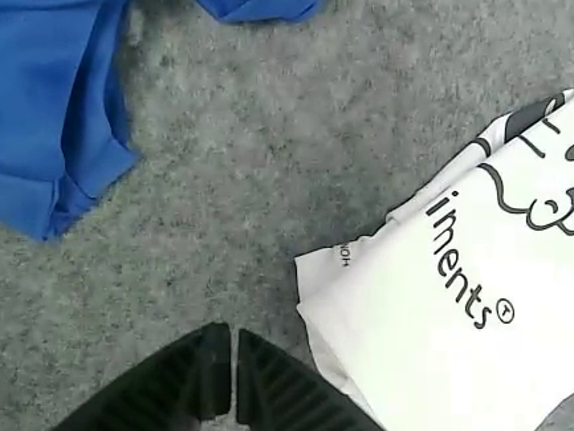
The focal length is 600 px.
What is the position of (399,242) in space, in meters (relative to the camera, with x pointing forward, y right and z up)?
(0.244, 0.046, -0.011)

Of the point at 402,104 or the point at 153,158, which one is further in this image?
the point at 402,104

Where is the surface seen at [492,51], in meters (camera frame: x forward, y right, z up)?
(0.281, 0.094, 0.075)

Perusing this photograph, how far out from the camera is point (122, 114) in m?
0.209

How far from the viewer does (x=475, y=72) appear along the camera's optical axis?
279 mm

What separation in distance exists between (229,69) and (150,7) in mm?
35

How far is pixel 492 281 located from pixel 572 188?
6.1cm

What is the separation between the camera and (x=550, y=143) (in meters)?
0.272

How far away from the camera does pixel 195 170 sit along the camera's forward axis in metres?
0.224

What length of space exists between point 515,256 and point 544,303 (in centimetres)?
3.0

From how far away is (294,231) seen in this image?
0.813 feet

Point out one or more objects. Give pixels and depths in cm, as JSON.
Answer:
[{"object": "folded white shirt", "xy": [485, 322], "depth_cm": 27.8}]

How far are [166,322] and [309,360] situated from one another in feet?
0.228

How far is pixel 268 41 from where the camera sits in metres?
0.230

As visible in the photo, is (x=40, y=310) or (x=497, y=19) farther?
(x=497, y=19)

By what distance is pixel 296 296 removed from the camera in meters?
0.253

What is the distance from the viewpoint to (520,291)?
11.42 inches

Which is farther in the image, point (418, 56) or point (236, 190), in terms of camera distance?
point (418, 56)
